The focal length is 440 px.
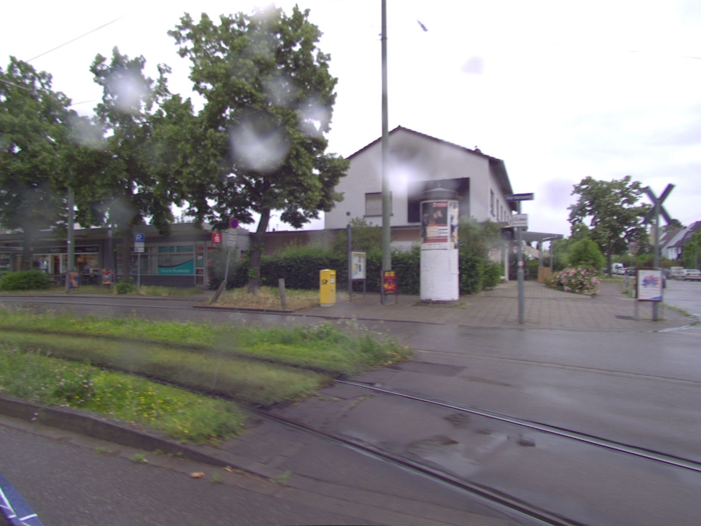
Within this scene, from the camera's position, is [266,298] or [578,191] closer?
[266,298]

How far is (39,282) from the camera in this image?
25217 millimetres

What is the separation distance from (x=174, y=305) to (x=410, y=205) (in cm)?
1436

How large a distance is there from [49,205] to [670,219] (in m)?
28.7

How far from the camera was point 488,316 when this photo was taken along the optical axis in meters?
13.5

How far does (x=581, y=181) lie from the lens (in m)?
55.6

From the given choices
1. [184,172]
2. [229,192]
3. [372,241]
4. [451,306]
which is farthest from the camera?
[372,241]

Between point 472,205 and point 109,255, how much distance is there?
21417mm

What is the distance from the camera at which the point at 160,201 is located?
22835 millimetres

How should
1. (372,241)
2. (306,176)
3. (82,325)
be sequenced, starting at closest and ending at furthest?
(82,325) < (306,176) < (372,241)

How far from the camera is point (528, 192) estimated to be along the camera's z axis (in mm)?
12064

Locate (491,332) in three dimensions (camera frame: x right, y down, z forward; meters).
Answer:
(3.30, 1.58, 10.32)

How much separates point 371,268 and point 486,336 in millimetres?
11659

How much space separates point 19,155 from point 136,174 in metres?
10.5

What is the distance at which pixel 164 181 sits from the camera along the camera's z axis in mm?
19339

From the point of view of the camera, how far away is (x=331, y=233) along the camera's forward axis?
1090 inches

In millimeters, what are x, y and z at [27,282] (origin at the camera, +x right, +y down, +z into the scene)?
(-18700, 1104, 24830)

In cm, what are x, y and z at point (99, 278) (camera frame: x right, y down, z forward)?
(-1791, 106, 3077)

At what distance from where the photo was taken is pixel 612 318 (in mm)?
13584

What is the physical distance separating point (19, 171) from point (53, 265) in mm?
13837

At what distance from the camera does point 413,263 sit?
20.4 m

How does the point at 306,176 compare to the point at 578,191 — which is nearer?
the point at 306,176

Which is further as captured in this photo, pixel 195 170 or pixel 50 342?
pixel 195 170
